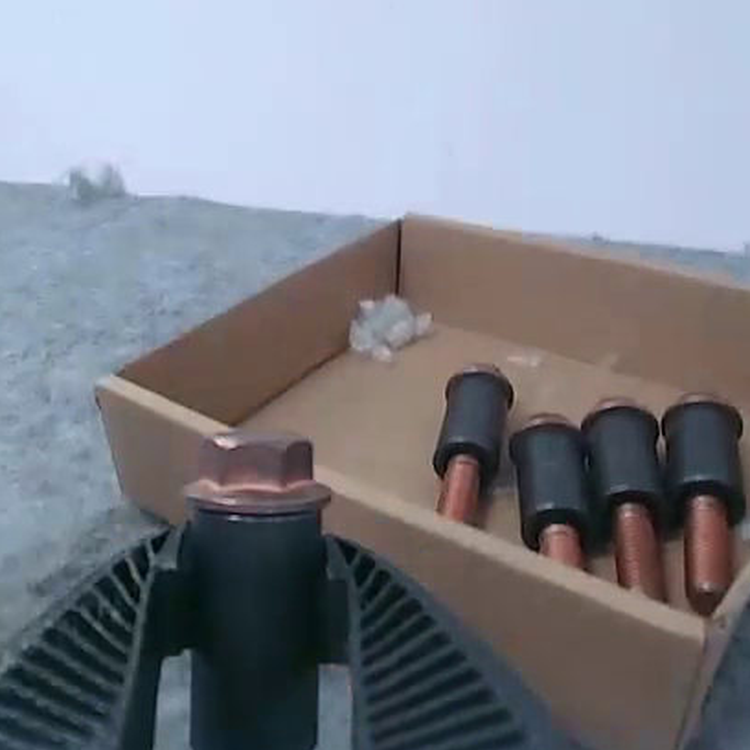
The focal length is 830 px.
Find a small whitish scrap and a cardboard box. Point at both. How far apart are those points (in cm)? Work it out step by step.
Small whitish scrap: pixel (388, 322), depth ≈ 29.1 cm
Cardboard box: pixel (252, 350), depth ≈ 25.7 cm
Gap across the image ≈ 4.8 cm
Depth gap = 29.1 - 25.7 = 3.4 cm
Total distance = sqrt(gap across the image^2 + depth gap^2) = sqrt(4.8^2 + 3.4^2) = 5.9 cm
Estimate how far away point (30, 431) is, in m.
0.27
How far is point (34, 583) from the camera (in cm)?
20.6
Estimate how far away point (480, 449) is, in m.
0.21
